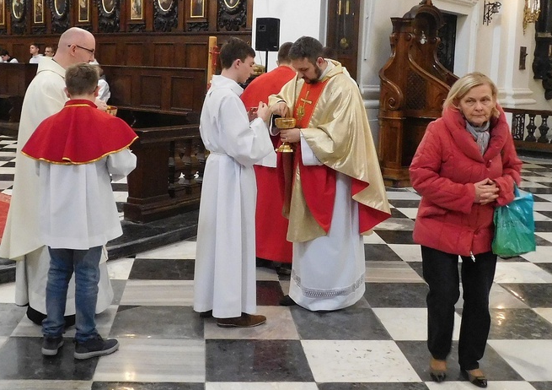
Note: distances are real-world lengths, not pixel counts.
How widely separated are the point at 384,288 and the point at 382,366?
137cm

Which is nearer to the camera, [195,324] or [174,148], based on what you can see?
[195,324]

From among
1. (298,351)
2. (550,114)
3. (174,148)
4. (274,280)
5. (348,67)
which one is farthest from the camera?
(550,114)

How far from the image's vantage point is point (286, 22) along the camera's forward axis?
992 cm

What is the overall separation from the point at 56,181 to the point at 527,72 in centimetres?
1275

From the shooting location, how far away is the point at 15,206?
3.64 m

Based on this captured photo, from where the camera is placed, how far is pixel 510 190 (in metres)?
3.03

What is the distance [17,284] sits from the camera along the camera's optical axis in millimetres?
3766

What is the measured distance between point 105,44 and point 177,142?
1038 centimetres

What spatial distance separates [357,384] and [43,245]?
1.72 metres

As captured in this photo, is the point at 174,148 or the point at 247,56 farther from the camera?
the point at 174,148

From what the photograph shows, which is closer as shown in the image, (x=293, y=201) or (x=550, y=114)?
(x=293, y=201)

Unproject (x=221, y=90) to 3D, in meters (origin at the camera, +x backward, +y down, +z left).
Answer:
(-3.72, -0.55, 0.29)

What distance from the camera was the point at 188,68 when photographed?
459 inches

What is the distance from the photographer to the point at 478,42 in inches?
494

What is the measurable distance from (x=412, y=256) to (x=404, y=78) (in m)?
4.04

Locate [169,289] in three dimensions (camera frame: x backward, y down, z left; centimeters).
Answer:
(-459, 62, 69)

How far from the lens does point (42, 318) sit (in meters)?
3.83

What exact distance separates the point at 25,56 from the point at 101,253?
16.4 meters

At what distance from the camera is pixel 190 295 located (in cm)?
449

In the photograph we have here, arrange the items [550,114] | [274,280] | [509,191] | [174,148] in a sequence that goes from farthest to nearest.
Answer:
[550,114] > [174,148] > [274,280] > [509,191]

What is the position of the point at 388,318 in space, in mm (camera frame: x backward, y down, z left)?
(-4197, 736, -673)

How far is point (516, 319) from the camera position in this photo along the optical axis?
4.27 metres
